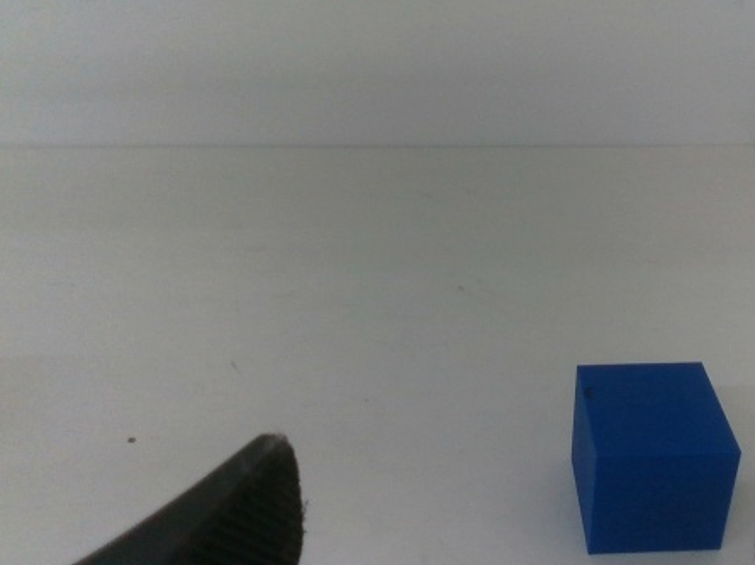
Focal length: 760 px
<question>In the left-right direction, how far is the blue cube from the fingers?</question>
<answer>right 4.9cm</answer>
